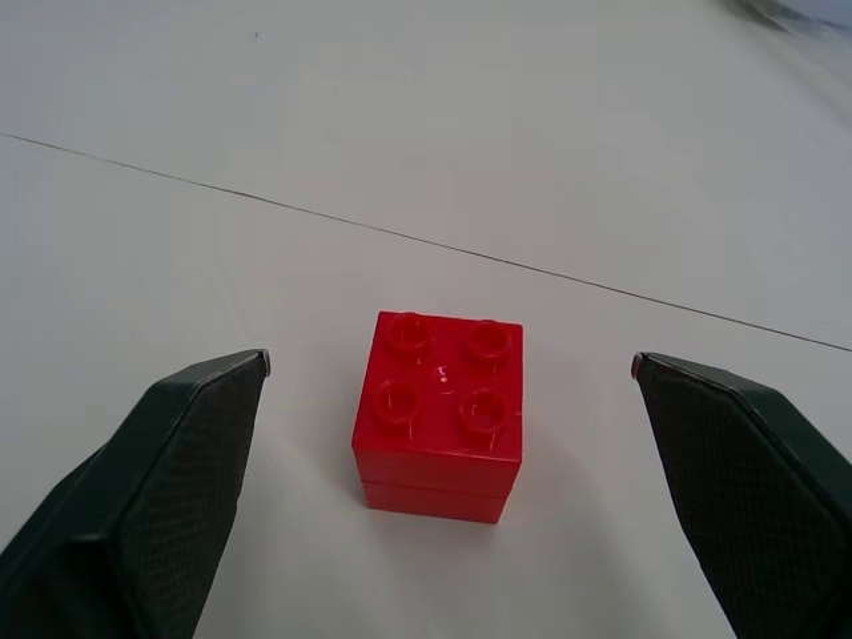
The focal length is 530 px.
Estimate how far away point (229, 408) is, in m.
0.08
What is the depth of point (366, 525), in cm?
12.1
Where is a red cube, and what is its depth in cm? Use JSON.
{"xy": [439, 413], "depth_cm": 10.1}
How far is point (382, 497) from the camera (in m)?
0.12
